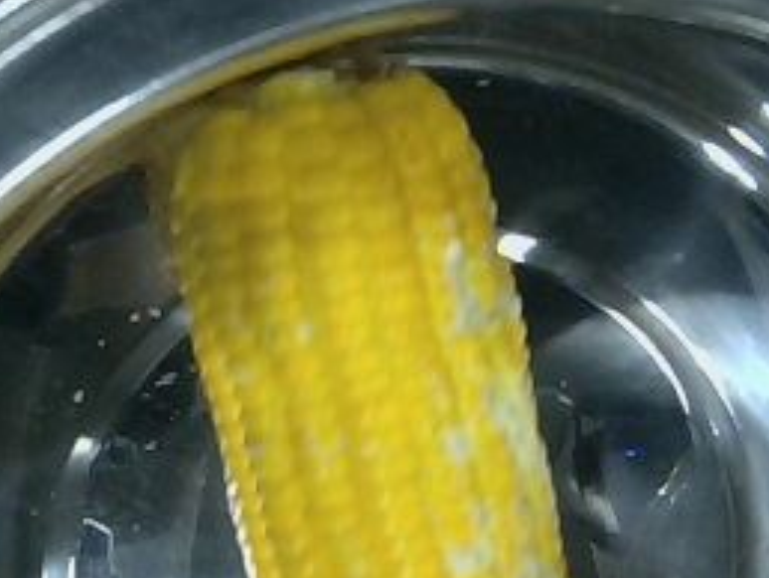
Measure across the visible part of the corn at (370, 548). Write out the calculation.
Real size ≈ 4.8 cm
Opposite edges: (253, 577), (551, 504)
Size in pixels = √((551 - 253)² + (577 - 504)²) = 307 px
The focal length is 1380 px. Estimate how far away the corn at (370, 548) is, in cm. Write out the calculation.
Depth = focal length × real size / size in pixels = 1380 × 4.8 / 307 = 21.6 cm
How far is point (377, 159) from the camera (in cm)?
20.0
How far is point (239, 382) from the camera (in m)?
0.20
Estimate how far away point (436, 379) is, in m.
0.20
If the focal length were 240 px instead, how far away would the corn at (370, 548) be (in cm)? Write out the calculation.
Depth = focal length × real size / size in pixels = 240 × 4.8 / 307 = 3.8 cm
